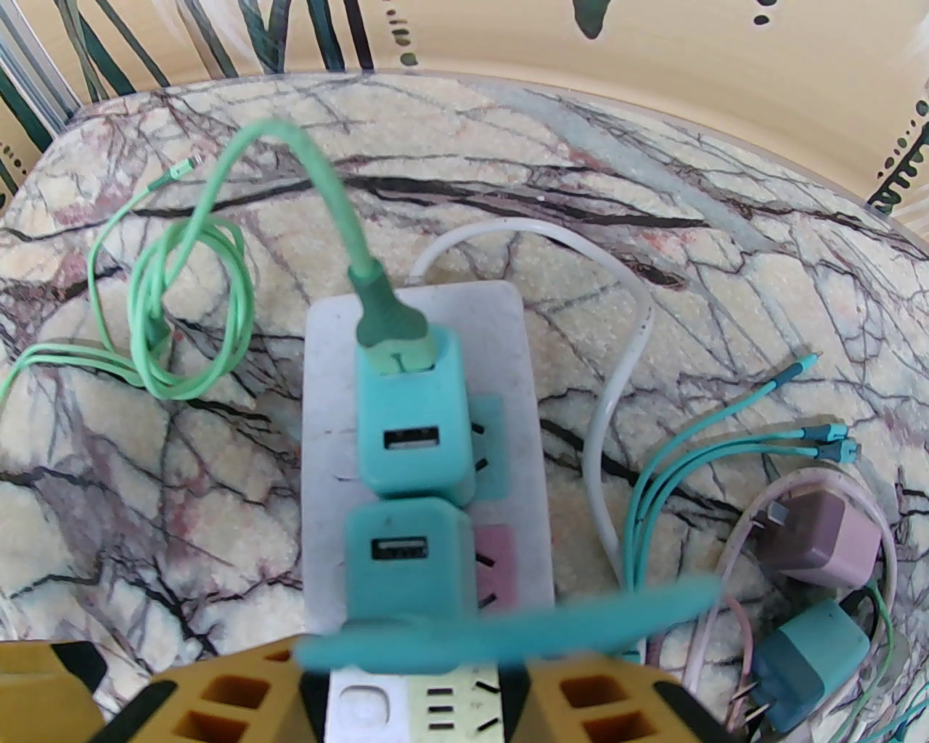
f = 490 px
Question: As viewed from the wrist camera, by how much is the plug @ (414,419) above or below the gripper's line?
Answer: 2.7 centimetres up

Question: L/R offset to the plug @ (414,419) from the tips?
Answer: 0.3 centimetres to the left

Question: How far away from the viewer does the plug @ (414,419) sit?
Answer: 10.8 centimetres

